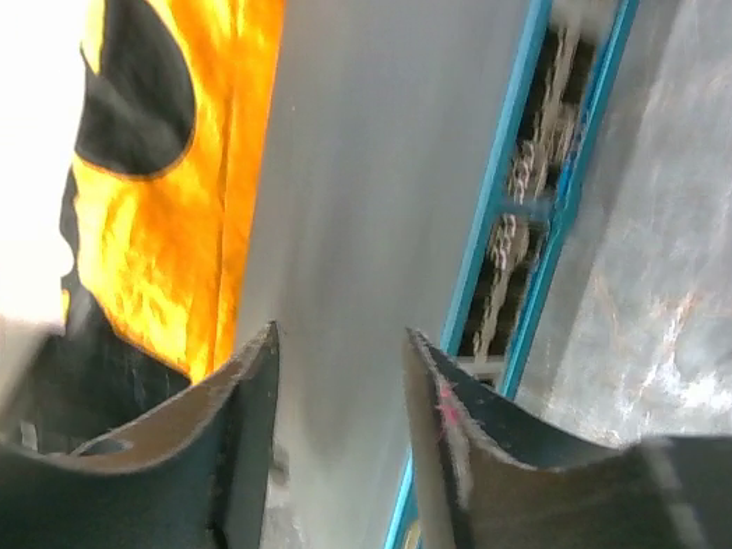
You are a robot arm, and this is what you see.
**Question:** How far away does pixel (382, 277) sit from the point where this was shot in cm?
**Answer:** 25.3

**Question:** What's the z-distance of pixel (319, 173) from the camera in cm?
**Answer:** 32.6

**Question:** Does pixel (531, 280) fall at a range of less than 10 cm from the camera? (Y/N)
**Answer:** N

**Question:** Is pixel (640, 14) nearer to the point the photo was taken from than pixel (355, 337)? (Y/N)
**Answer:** Y

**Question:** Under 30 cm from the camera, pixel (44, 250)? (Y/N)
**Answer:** N

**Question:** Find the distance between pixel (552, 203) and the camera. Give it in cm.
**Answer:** 19.7

